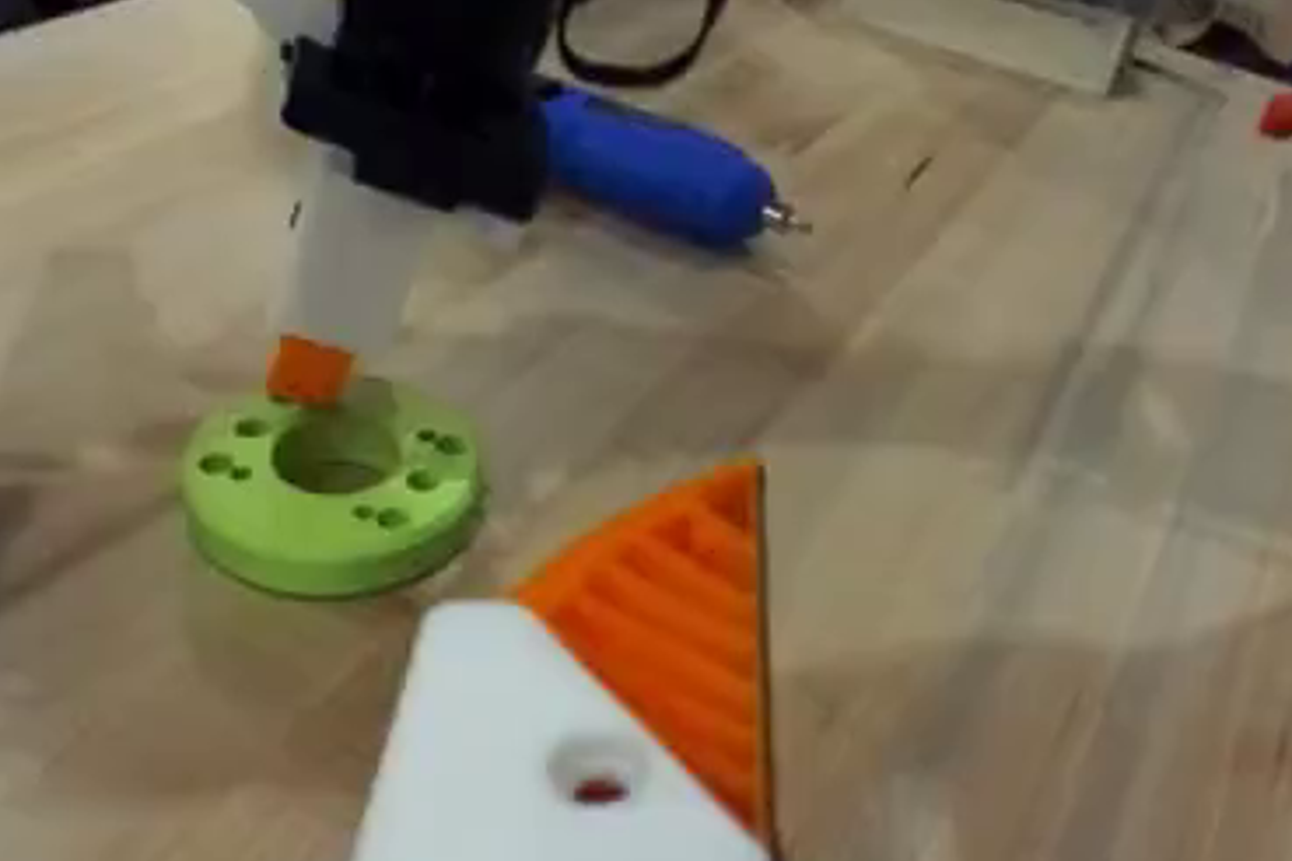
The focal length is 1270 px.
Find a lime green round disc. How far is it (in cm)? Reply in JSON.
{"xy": [330, 491], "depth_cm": 40.8}
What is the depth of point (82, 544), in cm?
37.7
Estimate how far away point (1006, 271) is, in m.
0.61
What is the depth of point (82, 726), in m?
0.33
